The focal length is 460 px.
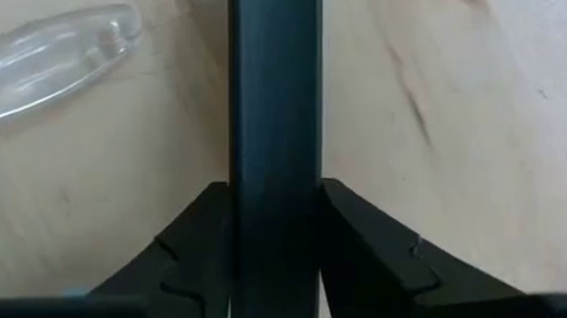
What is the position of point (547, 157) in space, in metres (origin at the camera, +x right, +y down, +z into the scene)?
(0.073, -0.001, 0.135)

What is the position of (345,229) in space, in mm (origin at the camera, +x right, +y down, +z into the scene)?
(11, 13, 85)

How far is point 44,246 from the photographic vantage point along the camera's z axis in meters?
0.113

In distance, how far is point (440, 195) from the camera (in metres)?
0.130

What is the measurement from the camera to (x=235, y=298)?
10.0 centimetres

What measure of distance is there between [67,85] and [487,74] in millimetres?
112

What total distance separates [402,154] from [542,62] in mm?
48

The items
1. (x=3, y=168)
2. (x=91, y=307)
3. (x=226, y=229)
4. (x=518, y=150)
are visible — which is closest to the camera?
(x=91, y=307)

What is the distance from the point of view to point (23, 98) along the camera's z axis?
0.360 ft

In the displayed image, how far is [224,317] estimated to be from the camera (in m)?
0.088

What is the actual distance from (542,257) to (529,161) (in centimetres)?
2.7

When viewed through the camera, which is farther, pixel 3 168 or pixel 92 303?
pixel 3 168

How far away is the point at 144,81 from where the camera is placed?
0.376 feet

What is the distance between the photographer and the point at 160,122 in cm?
11.6

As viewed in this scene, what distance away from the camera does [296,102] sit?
10.0 centimetres

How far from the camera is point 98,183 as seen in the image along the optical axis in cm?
11.4

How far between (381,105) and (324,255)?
0.048m

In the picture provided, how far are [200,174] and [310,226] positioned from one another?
0.033 metres

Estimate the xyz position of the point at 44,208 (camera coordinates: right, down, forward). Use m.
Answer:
(-0.061, 0.013, 0.112)

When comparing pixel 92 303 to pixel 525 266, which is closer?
pixel 92 303

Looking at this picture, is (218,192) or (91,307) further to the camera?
(218,192)

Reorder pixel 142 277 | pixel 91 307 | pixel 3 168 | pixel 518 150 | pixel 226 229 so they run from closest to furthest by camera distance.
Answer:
pixel 91 307
pixel 142 277
pixel 226 229
pixel 3 168
pixel 518 150

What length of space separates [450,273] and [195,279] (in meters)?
0.036
